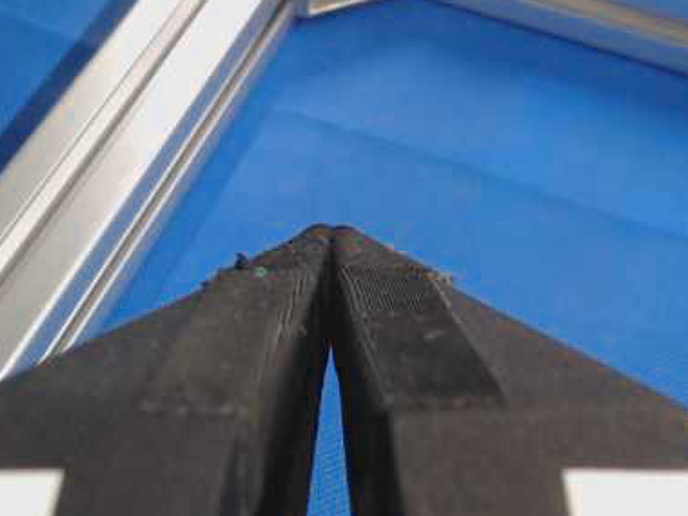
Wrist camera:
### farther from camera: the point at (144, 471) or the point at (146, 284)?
the point at (146, 284)

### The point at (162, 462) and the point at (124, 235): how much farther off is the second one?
roughly 207 mm

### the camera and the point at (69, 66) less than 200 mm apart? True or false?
false

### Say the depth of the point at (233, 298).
roughly 108 mm

